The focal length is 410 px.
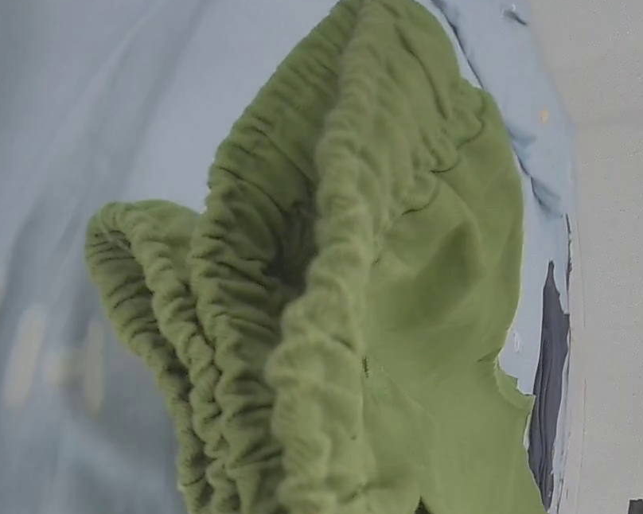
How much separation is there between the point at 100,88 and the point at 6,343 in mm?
90

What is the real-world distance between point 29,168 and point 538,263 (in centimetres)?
76.4

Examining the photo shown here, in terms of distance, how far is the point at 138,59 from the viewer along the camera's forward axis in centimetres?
14.6

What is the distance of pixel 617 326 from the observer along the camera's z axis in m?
0.913

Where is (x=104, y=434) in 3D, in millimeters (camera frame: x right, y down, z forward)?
(-67, 52, 109)

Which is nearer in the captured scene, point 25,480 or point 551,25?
point 25,480

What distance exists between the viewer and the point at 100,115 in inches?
5.11

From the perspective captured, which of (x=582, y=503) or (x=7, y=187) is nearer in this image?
(x=7, y=187)

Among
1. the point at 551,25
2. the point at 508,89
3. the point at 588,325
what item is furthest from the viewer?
the point at 551,25

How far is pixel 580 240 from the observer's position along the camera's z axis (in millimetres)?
1090

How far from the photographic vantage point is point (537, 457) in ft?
1.825

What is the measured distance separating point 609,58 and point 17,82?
1.908 metres

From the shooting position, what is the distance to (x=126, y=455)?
112 millimetres

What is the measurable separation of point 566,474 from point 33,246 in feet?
3.597

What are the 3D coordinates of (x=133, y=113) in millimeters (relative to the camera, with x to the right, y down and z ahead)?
(-66, -54, 141)

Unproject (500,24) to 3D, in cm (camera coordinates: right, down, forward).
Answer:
(25.6, -34.7, 55.7)

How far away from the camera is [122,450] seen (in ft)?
0.367

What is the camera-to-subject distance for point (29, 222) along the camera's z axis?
0.104 m

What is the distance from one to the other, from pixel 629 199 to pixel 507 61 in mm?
769

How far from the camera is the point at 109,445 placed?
109 millimetres

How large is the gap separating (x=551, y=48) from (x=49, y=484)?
6.371 feet

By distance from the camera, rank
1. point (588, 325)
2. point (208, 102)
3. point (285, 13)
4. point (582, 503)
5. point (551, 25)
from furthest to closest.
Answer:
point (551, 25) > point (588, 325) > point (582, 503) > point (285, 13) > point (208, 102)

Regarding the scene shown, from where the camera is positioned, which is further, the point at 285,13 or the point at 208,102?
the point at 285,13
